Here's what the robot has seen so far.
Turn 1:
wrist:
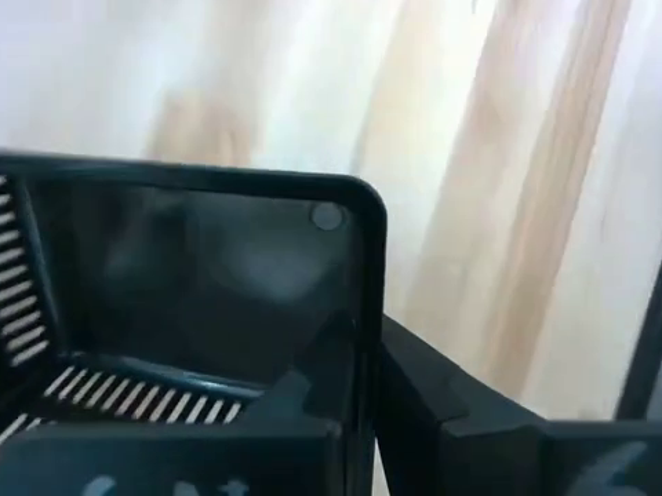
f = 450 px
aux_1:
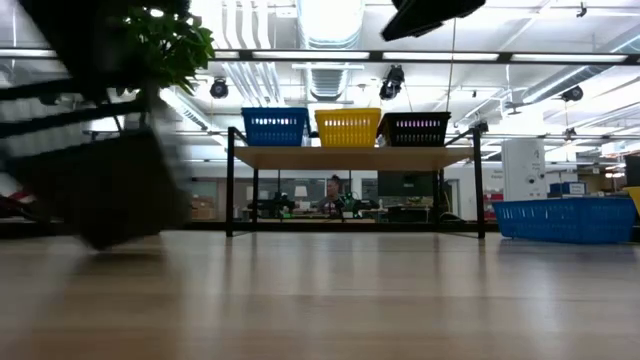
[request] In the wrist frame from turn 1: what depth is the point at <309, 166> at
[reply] 20.6 centimeters
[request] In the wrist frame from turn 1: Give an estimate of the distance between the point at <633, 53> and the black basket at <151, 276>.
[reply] 27.0 centimeters
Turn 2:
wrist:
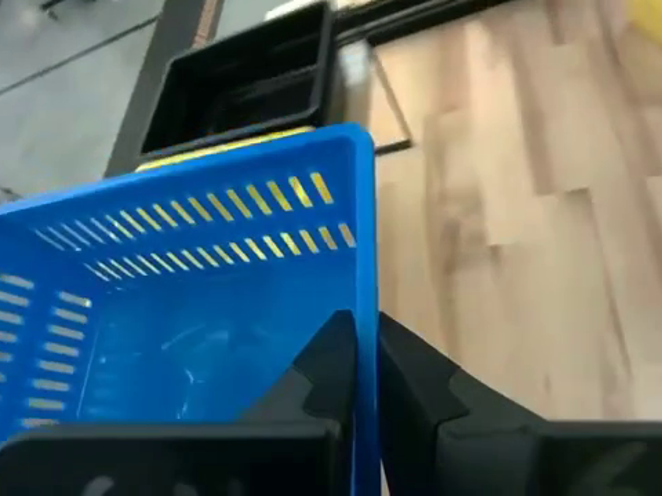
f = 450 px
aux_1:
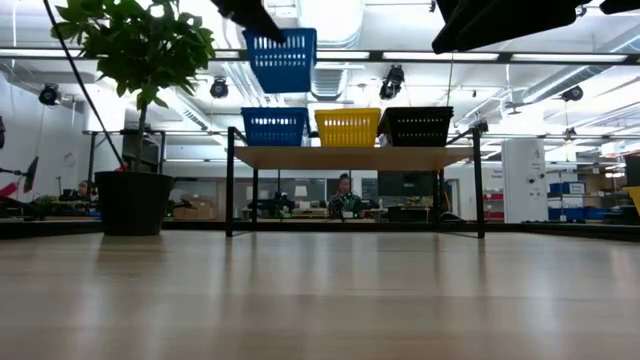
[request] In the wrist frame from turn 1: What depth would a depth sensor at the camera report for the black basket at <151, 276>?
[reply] 16.1 centimeters
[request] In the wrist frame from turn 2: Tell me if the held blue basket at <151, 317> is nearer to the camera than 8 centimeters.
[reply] No
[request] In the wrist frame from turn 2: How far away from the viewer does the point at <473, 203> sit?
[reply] 44.0 centimeters
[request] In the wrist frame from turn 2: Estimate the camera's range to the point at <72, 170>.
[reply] 240.8 centimeters
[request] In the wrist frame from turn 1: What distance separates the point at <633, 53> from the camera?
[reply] 24.4 centimeters
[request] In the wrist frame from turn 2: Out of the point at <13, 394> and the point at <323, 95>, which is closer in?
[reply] The point at <13, 394>
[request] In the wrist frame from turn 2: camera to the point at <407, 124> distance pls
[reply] 52.0 centimeters
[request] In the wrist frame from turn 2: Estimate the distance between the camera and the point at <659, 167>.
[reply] 38.2 centimeters
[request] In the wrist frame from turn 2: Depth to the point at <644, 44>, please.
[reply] 43.9 centimeters
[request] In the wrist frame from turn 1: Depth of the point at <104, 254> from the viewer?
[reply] 16.1 centimeters
